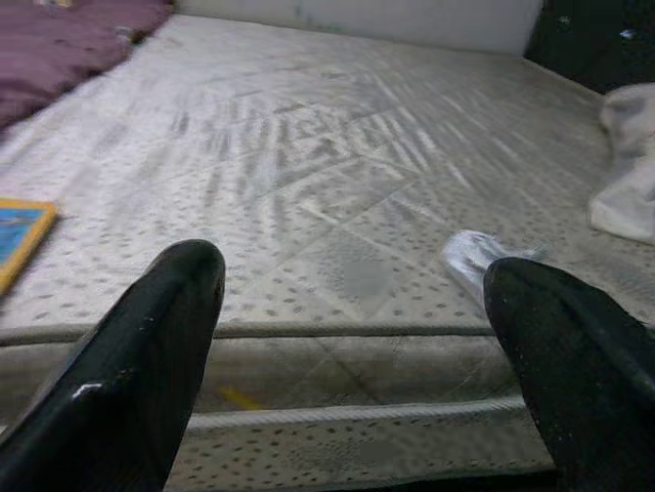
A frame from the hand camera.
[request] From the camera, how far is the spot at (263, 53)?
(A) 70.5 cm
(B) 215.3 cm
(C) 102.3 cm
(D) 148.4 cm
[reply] (C)
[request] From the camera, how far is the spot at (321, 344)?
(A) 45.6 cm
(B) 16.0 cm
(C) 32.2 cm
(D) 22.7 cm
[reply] (C)
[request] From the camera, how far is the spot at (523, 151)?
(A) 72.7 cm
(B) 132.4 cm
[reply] (A)
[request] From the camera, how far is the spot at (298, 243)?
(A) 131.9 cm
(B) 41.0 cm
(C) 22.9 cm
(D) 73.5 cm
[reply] (B)
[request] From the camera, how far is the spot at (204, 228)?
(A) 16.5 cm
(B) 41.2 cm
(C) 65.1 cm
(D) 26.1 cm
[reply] (B)
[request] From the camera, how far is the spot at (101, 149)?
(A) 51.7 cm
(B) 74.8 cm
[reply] (A)
